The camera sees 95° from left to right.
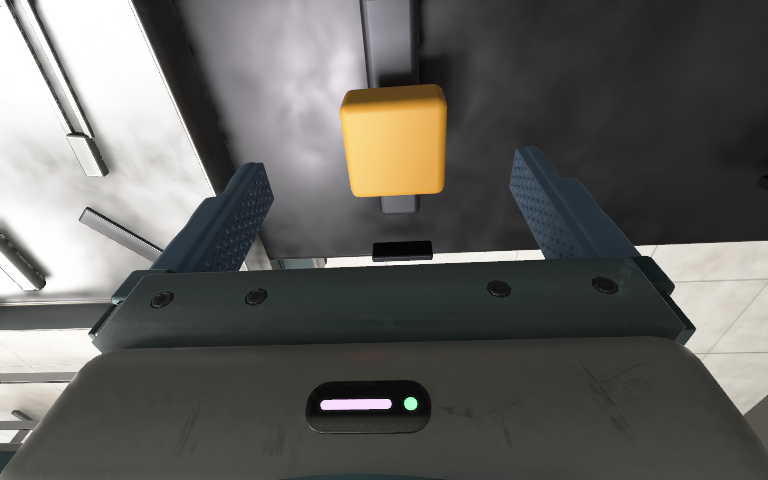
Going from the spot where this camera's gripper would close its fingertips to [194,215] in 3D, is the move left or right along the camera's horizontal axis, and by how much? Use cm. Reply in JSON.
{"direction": "left", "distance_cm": 7.0}

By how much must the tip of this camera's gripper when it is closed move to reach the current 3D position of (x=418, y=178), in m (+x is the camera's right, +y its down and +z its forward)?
(0.028, -0.023, 0.145)

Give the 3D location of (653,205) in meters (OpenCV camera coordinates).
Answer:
(0.331, -0.042, 0.433)

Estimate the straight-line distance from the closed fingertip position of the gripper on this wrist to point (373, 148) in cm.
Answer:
13.7

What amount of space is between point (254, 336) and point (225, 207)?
0.255 ft

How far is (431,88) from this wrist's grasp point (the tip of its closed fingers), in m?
0.161

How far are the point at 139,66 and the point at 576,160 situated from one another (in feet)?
1.524

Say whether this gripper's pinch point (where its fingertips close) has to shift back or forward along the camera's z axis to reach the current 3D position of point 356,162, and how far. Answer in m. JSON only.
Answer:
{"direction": "forward", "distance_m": 0.137}

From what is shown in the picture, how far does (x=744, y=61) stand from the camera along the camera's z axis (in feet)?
1.088

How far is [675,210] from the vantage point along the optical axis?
43.6 cm

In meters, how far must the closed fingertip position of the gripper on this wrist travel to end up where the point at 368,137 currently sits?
0.134

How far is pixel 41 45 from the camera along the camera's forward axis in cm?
33.2

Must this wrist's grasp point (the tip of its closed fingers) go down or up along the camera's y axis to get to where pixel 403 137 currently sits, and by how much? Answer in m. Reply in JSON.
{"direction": "up", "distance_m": 0.052}

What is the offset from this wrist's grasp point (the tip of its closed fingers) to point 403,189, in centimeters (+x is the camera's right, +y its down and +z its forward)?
(1.5, -1.5, 15.2)

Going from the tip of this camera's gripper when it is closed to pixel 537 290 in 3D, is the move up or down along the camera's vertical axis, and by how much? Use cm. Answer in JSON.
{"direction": "down", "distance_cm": 4.0}

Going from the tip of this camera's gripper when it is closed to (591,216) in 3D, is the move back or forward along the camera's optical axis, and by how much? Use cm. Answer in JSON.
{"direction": "back", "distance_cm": 5.3}

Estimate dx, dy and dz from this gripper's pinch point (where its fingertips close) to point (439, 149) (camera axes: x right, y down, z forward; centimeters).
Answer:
(4.4, -4.4, 12.8)

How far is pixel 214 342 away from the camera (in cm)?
6.7

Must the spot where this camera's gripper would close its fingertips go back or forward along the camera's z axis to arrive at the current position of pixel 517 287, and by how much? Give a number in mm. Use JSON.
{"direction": "back", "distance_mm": 90}

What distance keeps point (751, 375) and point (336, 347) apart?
318.6 cm
